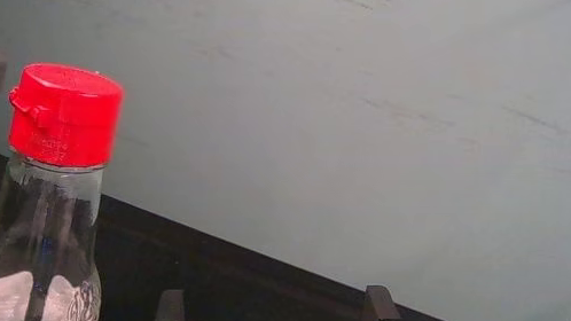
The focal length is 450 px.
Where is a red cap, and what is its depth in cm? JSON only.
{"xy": [67, 106], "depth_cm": 11.8}
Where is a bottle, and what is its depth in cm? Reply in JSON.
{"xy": [23, 304], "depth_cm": 13.2}
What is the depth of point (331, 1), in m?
0.65
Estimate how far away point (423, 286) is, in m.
0.73
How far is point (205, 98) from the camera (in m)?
0.71
